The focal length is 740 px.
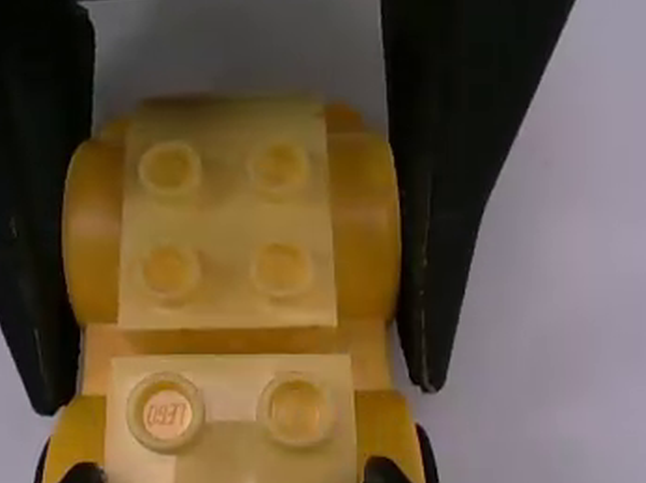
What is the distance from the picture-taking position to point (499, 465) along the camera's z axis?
0.451ft

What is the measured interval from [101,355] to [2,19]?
0.052 metres

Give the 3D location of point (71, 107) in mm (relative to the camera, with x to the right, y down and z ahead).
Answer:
(-47, -25, 132)

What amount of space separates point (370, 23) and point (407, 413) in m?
0.094

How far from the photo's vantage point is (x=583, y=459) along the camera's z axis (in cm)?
13.8

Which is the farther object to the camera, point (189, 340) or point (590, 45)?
point (590, 45)

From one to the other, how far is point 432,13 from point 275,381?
54 mm

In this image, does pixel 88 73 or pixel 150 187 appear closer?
pixel 150 187

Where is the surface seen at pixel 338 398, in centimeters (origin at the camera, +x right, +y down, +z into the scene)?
(0.2, 2.0, 9.6)

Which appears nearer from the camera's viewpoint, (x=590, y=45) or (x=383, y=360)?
(x=383, y=360)

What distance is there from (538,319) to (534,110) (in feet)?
0.153

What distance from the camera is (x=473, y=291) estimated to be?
14.9 centimetres

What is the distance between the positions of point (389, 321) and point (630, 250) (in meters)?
0.058

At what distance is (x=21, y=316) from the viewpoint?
112 mm

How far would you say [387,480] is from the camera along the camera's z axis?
8.6cm

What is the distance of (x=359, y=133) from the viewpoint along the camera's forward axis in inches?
4.96

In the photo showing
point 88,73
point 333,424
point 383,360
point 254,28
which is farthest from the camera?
point 254,28

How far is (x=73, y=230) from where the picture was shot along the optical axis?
0.365ft

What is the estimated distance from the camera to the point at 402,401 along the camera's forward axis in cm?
11.8

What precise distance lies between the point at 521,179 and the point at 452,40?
69 millimetres

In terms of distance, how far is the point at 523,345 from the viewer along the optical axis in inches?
5.73

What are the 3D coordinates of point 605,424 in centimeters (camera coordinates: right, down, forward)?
(5.1, 3.3, 14.1)

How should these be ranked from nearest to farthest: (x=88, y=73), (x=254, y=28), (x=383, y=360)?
(x=383, y=360)
(x=88, y=73)
(x=254, y=28)
